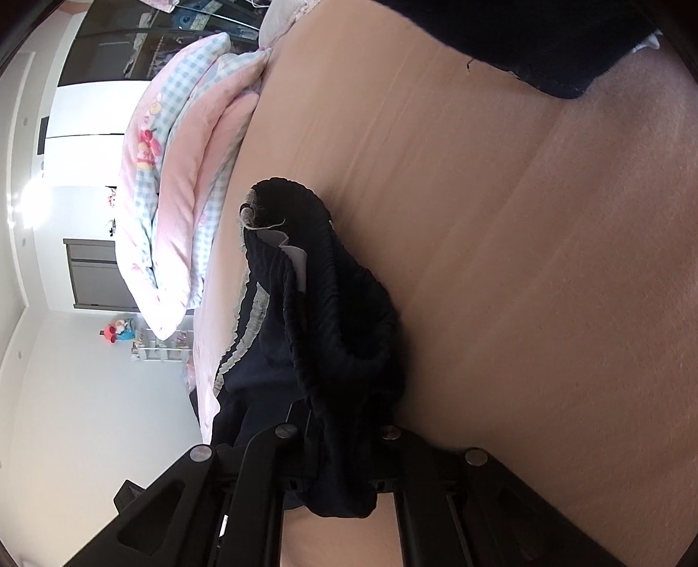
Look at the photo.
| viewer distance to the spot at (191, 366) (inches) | 79.0 |
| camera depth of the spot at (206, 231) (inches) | 33.6 |
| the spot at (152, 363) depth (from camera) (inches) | 82.3 |
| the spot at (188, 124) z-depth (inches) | 21.7 |
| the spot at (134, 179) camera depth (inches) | 24.6 |
